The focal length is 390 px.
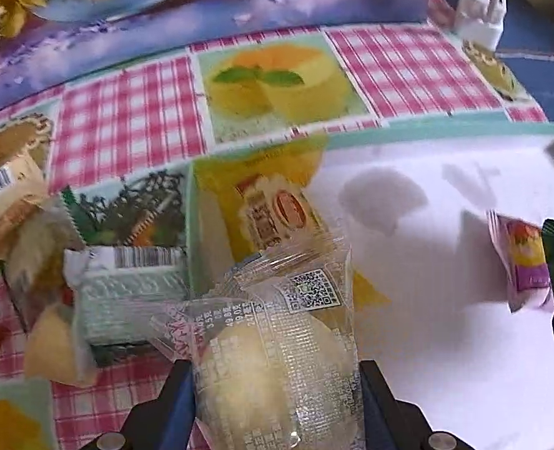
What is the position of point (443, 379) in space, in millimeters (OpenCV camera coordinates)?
(90, 80, 179)

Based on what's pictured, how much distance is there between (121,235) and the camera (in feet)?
0.747

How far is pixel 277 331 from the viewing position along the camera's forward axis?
0.116m

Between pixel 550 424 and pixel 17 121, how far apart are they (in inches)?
18.68

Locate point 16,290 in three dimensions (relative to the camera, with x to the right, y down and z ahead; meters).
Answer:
(-0.157, 0.035, 0.190)

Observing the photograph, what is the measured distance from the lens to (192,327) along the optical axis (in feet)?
0.393

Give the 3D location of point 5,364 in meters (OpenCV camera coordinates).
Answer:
(-0.174, 0.084, 0.187)

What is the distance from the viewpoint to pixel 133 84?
29.6 centimetres

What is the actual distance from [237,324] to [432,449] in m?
0.070

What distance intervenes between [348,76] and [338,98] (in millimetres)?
30

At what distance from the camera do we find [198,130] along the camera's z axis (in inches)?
10.47

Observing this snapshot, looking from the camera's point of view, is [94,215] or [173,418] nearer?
[173,418]

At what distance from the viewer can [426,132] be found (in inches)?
9.24

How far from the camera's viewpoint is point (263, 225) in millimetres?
174

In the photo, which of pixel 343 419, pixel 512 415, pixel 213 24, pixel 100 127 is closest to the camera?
pixel 343 419

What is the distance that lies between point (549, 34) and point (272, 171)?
454 millimetres

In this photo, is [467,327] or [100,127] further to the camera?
[100,127]

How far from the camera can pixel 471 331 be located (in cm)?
19.0

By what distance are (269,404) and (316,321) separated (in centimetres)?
3.2

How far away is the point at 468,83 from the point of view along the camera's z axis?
0.291 meters

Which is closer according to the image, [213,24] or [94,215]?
[94,215]

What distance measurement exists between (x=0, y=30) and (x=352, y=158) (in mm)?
328

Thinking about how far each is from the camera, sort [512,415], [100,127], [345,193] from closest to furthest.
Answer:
1. [512,415]
2. [345,193]
3. [100,127]
